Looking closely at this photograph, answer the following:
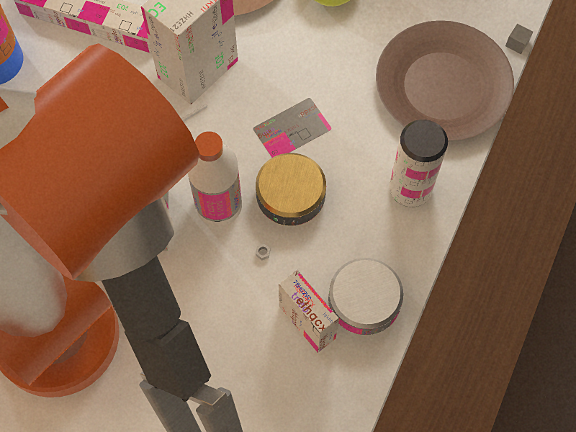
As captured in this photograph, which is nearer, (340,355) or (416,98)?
(340,355)

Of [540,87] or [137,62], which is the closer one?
[137,62]

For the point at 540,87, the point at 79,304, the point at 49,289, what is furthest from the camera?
the point at 540,87

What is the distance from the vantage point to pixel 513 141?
2.03 m

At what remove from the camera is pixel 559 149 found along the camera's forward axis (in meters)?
2.02

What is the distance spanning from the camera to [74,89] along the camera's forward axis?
0.61 metres

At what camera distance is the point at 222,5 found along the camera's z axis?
112.5cm

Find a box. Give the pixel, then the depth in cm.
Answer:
(191, 42), 112.4 cm

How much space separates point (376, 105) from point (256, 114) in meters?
0.15

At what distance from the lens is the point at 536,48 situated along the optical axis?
2116 mm

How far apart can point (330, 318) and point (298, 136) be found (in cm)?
27.7

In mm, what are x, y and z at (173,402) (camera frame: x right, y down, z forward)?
(-93, 152, 784)

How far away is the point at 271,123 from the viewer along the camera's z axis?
1.22 meters

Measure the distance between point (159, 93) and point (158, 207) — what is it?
0.275ft

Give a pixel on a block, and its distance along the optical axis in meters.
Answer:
(519, 39), 1.246 meters

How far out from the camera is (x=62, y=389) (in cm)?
106.2

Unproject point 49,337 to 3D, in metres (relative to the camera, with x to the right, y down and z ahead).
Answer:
(-0.241, 0.122, 0.974)

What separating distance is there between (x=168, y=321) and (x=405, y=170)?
470 mm

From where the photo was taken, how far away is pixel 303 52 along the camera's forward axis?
49.82 inches
